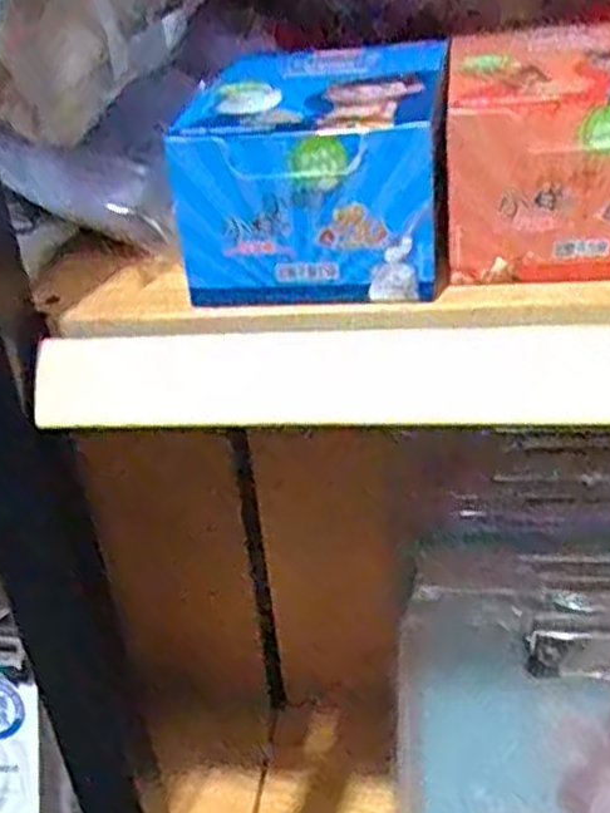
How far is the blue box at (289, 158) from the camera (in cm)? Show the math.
Edges: (166, 170), (437, 170)
Real size ≈ 9.1 cm
Apparent size = 437 − 166 = 271 px
Focal length ≈ 910 px
Depth = focal length × real size ÷ apparent size = 910 × 9.1 ÷ 271 = 30.6 cm
